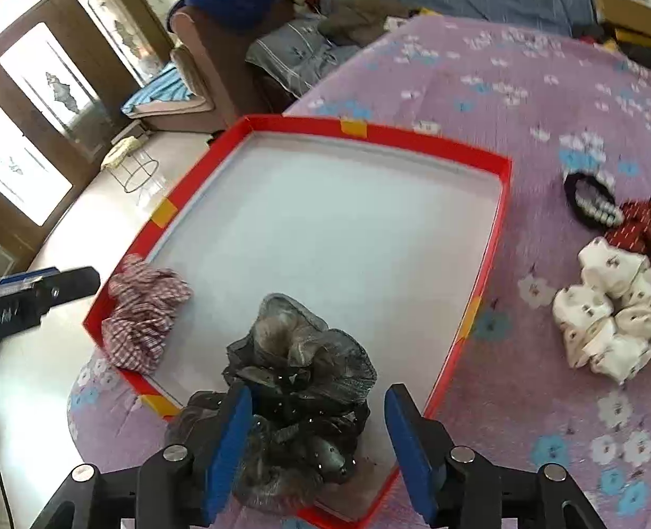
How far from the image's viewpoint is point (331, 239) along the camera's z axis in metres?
0.231

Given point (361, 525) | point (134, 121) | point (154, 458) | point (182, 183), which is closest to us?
point (154, 458)

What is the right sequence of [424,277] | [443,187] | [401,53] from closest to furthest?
[424,277], [443,187], [401,53]

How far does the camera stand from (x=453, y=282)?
0.633 ft

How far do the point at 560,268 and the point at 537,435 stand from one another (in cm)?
11.3

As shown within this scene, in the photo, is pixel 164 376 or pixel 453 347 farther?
pixel 164 376

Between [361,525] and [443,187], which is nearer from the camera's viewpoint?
[361,525]

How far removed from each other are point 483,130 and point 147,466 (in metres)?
0.345

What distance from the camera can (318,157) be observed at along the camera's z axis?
28.4cm

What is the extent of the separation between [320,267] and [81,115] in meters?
3.500

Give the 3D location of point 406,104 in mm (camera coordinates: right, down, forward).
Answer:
(89, -180, 324)

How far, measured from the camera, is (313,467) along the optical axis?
12.3 cm

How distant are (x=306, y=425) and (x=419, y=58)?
1.563 ft

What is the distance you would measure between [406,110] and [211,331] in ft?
0.950

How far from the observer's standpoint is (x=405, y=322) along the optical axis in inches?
7.36

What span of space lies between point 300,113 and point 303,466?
1.159 ft

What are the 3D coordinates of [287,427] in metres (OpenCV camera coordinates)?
(-0.017, 0.072, 0.131)

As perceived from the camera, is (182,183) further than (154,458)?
Yes

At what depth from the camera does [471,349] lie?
17.2cm

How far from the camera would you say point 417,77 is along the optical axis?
0.356 meters

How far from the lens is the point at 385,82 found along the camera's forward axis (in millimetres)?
362

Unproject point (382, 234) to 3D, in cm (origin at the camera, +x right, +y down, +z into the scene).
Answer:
(3.9, -2.1, 22.4)

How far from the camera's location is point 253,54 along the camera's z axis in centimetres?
141.3
